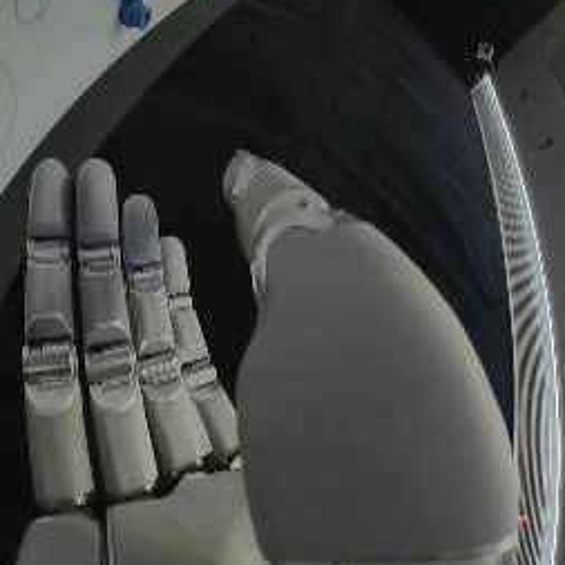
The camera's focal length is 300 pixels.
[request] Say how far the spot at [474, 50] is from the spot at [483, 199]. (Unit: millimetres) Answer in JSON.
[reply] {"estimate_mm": 1479}
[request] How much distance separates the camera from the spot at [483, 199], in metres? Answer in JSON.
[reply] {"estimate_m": 1.593}
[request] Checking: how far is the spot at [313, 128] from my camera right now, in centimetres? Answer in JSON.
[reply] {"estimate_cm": 101.8}
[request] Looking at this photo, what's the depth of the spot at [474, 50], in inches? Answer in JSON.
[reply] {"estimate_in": 83.7}
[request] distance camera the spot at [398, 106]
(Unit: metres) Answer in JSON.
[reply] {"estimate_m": 1.384}
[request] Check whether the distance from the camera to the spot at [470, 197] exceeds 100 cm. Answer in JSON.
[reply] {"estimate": true}
